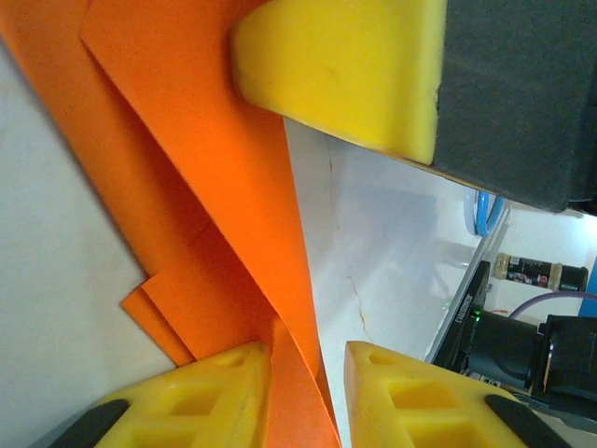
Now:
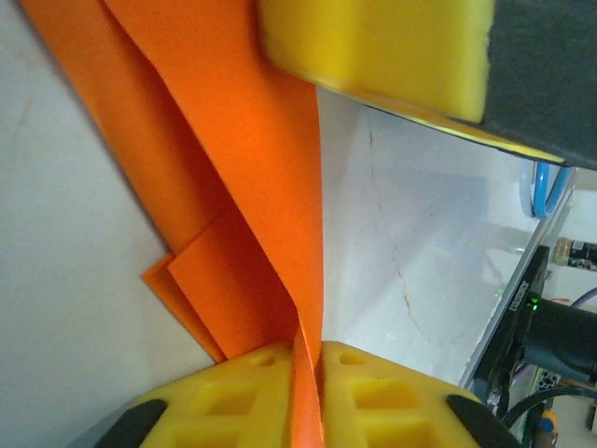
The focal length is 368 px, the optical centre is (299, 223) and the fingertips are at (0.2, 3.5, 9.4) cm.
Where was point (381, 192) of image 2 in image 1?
[340, 213]
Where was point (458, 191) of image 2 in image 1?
[410, 209]
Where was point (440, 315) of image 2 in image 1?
[392, 329]
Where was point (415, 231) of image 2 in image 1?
[370, 249]
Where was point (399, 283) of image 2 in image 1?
[355, 300]
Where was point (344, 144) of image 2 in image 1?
[308, 169]
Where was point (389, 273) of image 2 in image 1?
[346, 291]
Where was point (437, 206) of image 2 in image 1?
[391, 225]
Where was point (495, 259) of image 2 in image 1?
[443, 273]
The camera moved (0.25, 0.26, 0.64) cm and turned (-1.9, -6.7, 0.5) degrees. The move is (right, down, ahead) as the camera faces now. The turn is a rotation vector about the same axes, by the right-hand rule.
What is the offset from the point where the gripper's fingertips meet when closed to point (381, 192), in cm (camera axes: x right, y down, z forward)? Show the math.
In image 1: (340, 213)
Lens distortion: small, but the point shifts too little to triangulate reliably
Depth by eye ≈ 11.9 cm
Right of the camera = (x - centre x) · depth / focal length = (381 - 299) · 11.9 / 368 = 2.7 cm
Down from the camera = (y - centre y) · depth / focal length = (192 - 223) · 11.9 / 368 = -1.0 cm
Offset = (right, down, depth) - fingertips = (2.7, -1.0, 11.9) - (0.2, 3.5, 9.4) = (2.5, -4.5, 2.5) cm
Between the fingers? no
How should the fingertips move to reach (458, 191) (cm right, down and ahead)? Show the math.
In image 1: (410, 209)
Lens distortion: small
With the camera's turn undone = (410, 209) rotated by (1.9, 6.7, -0.5) degrees = (459, 195)
Parallax in y = 195 - 191 = 4 px, too small to triangulate
Depth by eye ≈ 17.3 cm
Right of the camera = (x - centre x) · depth / focal length = (458 - 299) · 17.3 / 368 = 7.5 cm
Down from the camera = (y - centre y) · depth / focal length = (191 - 223) · 17.3 / 368 = -1.5 cm
Offset = (right, down, depth) - fingertips = (7.5, -1.5, 17.3) - (0.2, 3.5, 9.4) = (7.3, -5.0, 7.9) cm
Between the fingers? no
